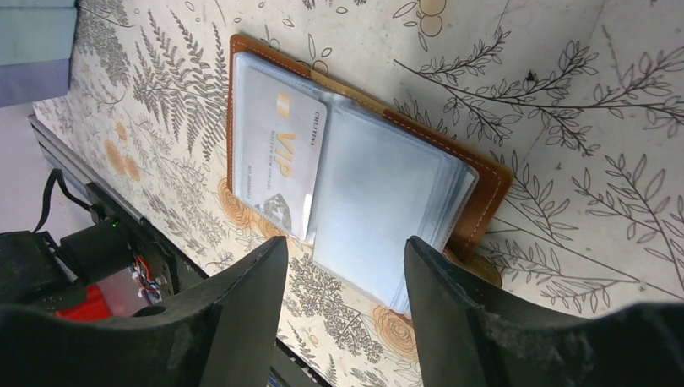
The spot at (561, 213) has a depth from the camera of 12.8cm.
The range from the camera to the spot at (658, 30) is 9.5cm.
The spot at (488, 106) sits 13.0cm from the camera.
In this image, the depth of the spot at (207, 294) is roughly 8.7cm.
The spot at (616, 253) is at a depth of 12.1cm.
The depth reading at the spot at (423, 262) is 11.2cm.
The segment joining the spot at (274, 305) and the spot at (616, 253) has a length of 11.8cm.
